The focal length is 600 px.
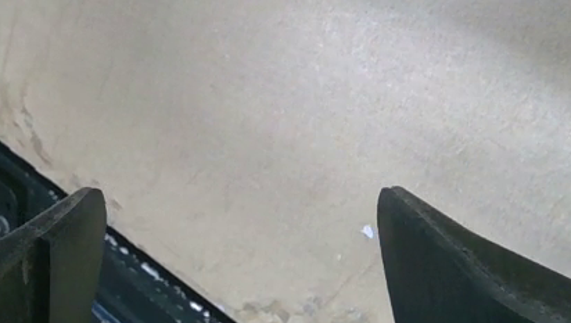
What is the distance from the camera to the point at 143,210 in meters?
0.33

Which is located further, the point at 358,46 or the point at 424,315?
the point at 358,46

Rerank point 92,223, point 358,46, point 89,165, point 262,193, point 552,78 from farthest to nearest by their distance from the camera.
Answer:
1. point 89,165
2. point 262,193
3. point 358,46
4. point 552,78
5. point 92,223

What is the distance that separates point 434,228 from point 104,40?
0.24 metres

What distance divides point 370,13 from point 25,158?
0.27 meters

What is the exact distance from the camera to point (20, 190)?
390mm

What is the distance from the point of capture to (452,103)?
21.2cm

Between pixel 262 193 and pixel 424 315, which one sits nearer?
pixel 424 315

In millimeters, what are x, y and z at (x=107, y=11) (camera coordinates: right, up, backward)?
(-90, 75, -294)

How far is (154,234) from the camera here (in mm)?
335

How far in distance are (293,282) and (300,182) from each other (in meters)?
0.05

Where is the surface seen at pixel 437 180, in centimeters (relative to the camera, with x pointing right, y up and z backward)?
(5.5, -0.7, -22.6)

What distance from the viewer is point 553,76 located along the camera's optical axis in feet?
0.63

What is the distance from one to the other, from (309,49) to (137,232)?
0.545ft

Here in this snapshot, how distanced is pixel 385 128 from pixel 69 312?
145mm

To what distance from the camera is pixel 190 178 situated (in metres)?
0.30

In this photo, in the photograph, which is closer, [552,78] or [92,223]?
[92,223]

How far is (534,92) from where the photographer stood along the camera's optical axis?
0.643 ft

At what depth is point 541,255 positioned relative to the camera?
0.21m

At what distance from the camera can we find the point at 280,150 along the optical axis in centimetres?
26.3

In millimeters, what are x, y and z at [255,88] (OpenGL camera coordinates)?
(-13, 32, -259)

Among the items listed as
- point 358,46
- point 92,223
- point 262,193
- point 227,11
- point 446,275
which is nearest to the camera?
point 446,275

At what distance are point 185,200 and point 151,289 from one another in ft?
0.24
